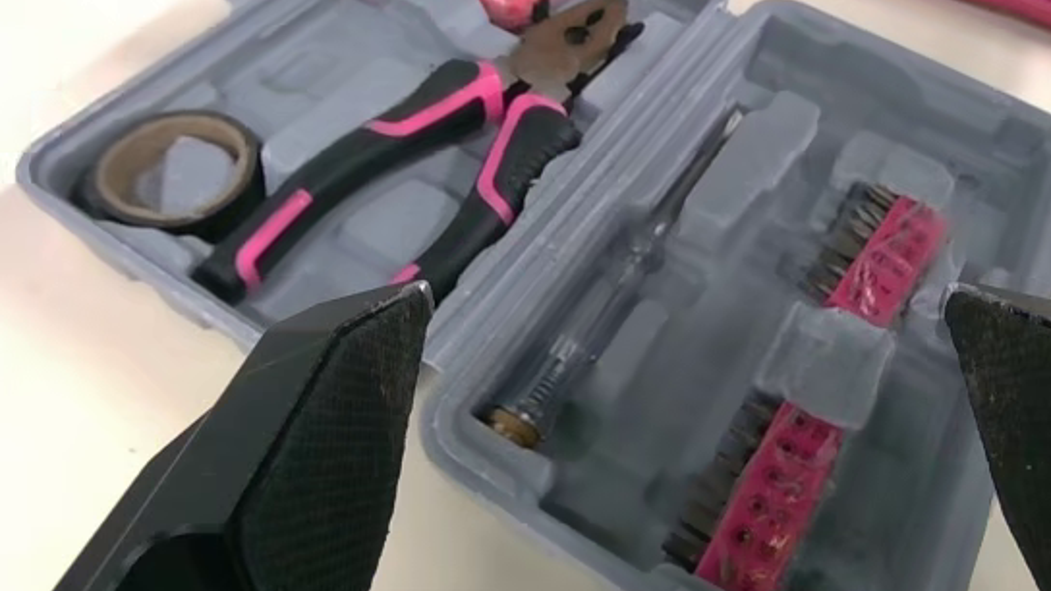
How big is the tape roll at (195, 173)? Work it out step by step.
True size ≈ 4.5 cm
Edge pixels: (101, 154), (264, 187)
Size in pixels = sqrt((264 - 101)^2 + (187 - 154)^2) = 166 px
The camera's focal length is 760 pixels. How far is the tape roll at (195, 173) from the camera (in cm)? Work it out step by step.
Depth = focal length * true size / size in pixels = 760 * 4.5 / 166 = 20.6 cm
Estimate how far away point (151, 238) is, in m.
0.19
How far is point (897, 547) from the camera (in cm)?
17.2
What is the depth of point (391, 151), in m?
0.21
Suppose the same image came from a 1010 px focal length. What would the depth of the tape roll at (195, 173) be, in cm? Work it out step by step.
Depth = focal length * true size / size in pixels = 1010 * 4.5 / 166 = 27.4 cm
